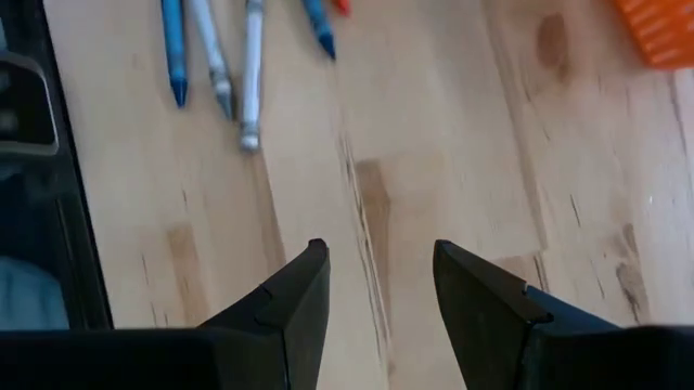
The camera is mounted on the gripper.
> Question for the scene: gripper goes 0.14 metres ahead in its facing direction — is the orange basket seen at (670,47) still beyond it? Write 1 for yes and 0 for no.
0
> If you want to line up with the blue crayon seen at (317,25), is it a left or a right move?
Left
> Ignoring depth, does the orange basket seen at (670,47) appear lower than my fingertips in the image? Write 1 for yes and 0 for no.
0
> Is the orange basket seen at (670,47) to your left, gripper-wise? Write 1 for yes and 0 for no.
0
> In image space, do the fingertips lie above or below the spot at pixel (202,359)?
Above
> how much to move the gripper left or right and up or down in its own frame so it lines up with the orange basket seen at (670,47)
Right 0.133 metres; up 0.063 metres
